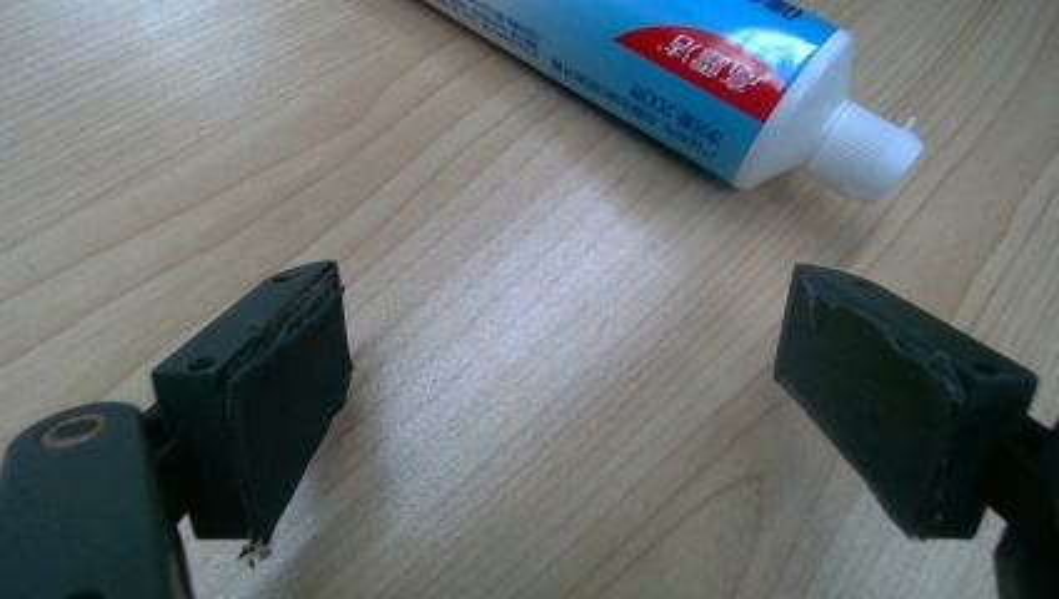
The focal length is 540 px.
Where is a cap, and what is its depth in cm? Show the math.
Location: (870, 150)
Edge pixels: (826, 132), (904, 176)
Apparent size = √((904 - 826)² + (176 - 132)²) = 90 px
Physical size ≈ 1.8 cm
Depth = focal length · physical size / apparent size = 540 · 1.8 / 90 = 10.8 cm
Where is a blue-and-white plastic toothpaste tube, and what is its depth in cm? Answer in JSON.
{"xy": [718, 73], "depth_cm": 11.1}
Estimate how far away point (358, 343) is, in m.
0.112
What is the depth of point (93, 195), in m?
0.122
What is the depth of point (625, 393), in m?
0.112
